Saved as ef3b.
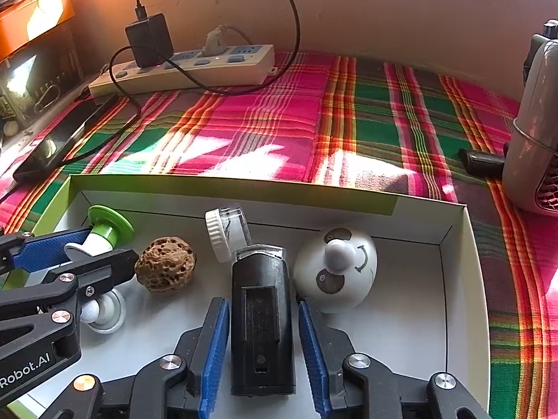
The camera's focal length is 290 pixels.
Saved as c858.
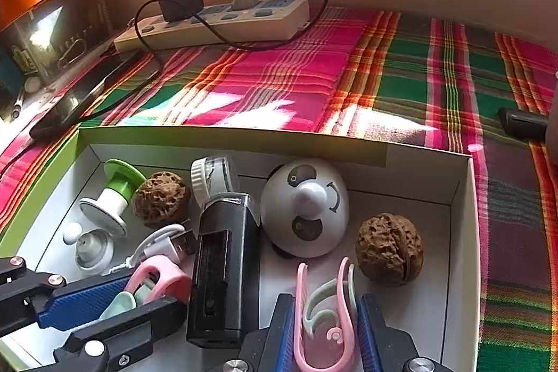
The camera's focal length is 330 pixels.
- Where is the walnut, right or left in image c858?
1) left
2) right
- 2
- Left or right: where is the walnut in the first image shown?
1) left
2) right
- 1
